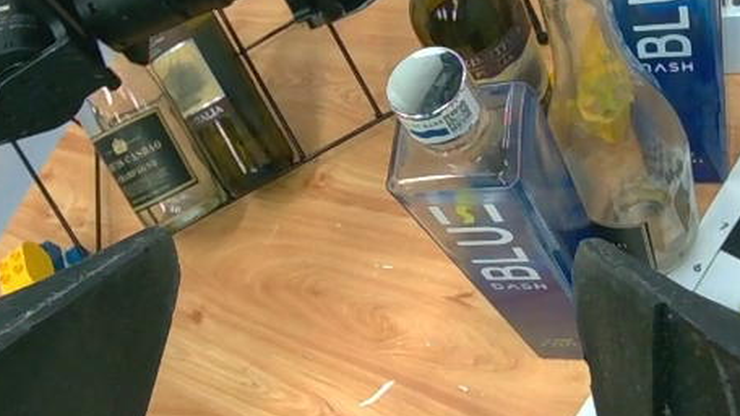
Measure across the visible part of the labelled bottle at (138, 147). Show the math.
True span: about 7.9 cm
Opposite edges: (106, 167), (181, 122)
Apparent span = sqrt((181 - 106)^2 + (167 - 122)^2) = 87 px
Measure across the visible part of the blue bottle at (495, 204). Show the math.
True span: about 7.2 cm
Opposite edges: (444, 251), (558, 148)
Apparent span = sqrt((558 - 444)^2 + (251 - 148)^2) = 154 px
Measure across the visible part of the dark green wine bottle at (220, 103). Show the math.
True span: about 7.0 cm
Opposite edges: (187, 124), (254, 84)
Apparent span = sqrt((254 - 187)^2 + (124 - 84)^2) = 78 px
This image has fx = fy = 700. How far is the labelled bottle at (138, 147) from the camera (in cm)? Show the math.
Depth = focal length * true span / apparent span = 700 * 7.9 / 87 = 63.6 cm
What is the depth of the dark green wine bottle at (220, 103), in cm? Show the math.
Depth = focal length * true span / apparent span = 700 * 7.0 / 78 = 62.8 cm
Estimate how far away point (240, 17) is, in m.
0.853
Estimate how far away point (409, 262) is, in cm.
59.4
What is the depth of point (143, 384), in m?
0.129
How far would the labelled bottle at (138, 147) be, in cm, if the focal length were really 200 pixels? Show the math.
Depth = focal length * true span / apparent span = 200 * 7.9 / 87 = 18.2 cm
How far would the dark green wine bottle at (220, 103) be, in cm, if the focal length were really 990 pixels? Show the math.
Depth = focal length * true span / apparent span = 990 * 7.0 / 78 = 88.8 cm
